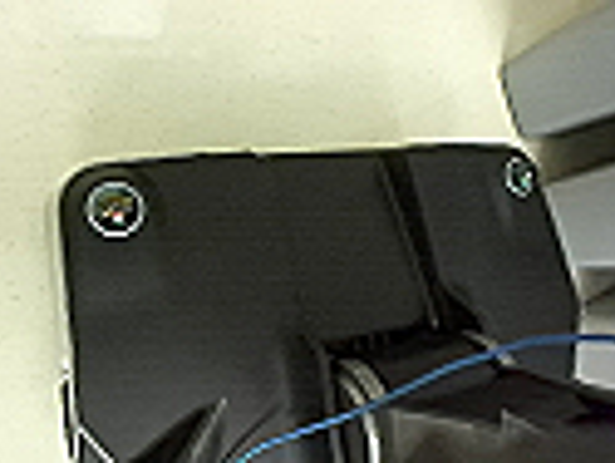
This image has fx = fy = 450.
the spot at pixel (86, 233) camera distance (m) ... 0.423
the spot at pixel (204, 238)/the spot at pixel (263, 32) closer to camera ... spot at pixel (204, 238)
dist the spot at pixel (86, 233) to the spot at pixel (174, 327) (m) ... 0.124
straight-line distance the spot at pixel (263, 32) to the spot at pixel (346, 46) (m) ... 0.181
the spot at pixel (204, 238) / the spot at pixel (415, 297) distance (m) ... 0.273
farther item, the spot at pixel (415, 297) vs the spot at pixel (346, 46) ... spot at pixel (346, 46)
